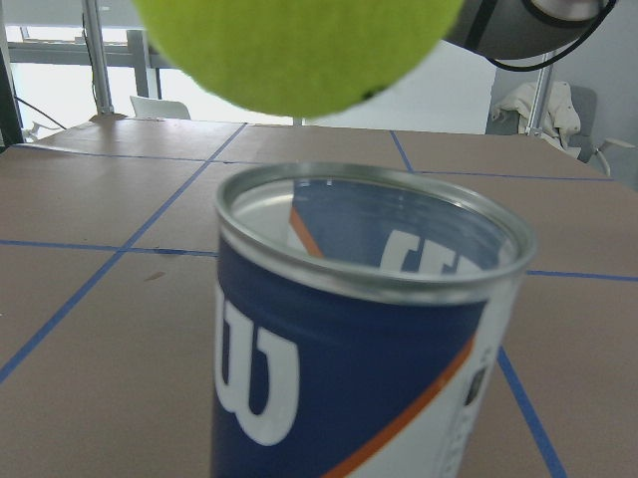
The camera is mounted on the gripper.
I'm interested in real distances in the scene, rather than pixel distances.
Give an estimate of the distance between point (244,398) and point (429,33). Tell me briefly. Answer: Straight-line distance, point (244,398) to point (429,33): 109 millimetres.
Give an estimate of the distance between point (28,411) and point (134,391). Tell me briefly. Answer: Straight-line distance, point (28,411) to point (134,391): 70 millimetres.
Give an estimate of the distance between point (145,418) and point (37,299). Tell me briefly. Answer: Straight-line distance, point (145,418) to point (37,299): 210 millimetres.
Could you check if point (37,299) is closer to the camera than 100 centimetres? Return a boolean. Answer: True
